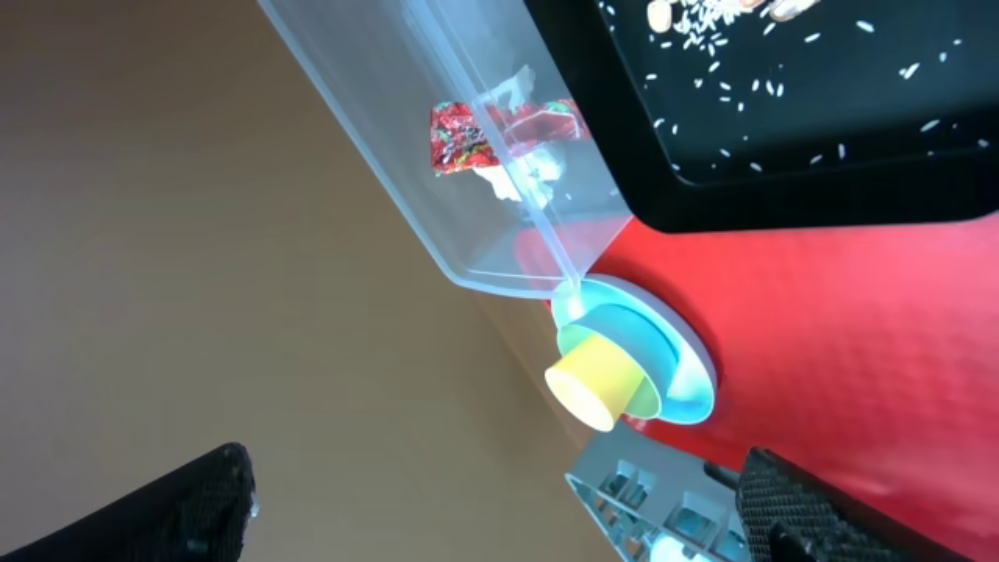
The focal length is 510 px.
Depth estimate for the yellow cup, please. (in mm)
431 mm

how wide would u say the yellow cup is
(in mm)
75 mm

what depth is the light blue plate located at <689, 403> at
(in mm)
469 mm

